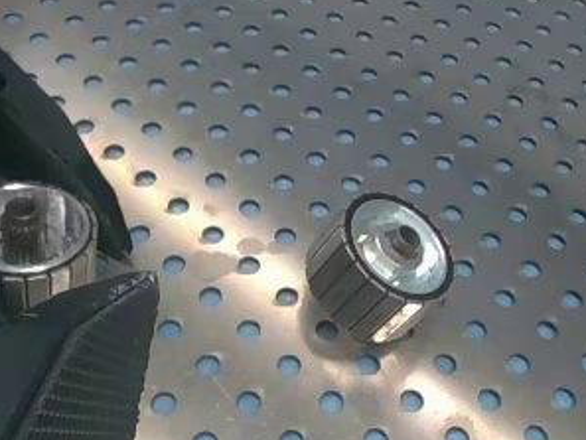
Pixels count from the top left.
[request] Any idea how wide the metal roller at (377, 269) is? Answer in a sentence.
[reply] I'd put it at 4.2 cm.
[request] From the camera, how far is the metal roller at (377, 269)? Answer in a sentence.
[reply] The camera is 21.5 cm from the metal roller at (377, 269).
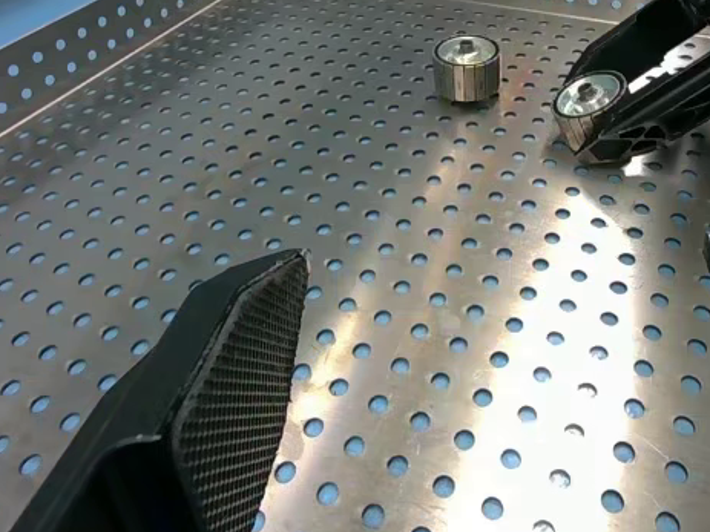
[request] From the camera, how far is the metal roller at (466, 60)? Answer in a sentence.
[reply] The camera is 30.0 cm from the metal roller at (466, 60).
